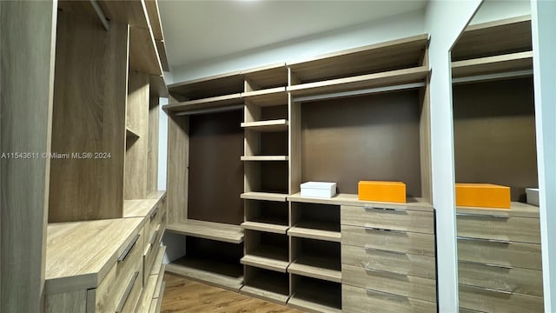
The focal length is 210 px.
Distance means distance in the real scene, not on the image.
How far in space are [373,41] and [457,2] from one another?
79 centimetres

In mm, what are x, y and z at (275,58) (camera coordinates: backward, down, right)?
(-2143, -991, -22)

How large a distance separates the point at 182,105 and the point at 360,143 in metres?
1.91

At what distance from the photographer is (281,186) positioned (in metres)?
2.24

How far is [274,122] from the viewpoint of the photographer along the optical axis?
6.10ft

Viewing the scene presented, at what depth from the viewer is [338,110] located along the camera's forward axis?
2.03m

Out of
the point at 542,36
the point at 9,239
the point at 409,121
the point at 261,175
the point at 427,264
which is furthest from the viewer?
the point at 261,175

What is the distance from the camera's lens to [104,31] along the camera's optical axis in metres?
1.01

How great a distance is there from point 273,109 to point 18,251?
2.07 m

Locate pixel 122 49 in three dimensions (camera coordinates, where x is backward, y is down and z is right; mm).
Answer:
(-1022, -519, -750)

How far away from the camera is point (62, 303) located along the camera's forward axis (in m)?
0.50

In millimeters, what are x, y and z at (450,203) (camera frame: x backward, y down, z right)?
(-1137, 250, 927)

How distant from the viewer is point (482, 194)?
2.96ft

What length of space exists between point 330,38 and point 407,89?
0.81 metres

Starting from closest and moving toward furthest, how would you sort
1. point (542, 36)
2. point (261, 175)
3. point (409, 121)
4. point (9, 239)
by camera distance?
point (9, 239) < point (542, 36) < point (409, 121) < point (261, 175)

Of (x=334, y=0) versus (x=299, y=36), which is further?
(x=299, y=36)

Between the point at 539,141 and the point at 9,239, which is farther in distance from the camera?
the point at 539,141

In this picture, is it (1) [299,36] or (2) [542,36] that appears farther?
(1) [299,36]

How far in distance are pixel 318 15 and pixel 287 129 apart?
0.97 m

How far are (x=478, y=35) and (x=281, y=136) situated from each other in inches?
63.9

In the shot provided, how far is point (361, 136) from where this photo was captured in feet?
6.35

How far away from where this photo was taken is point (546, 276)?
21.7 inches

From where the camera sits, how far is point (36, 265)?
46cm
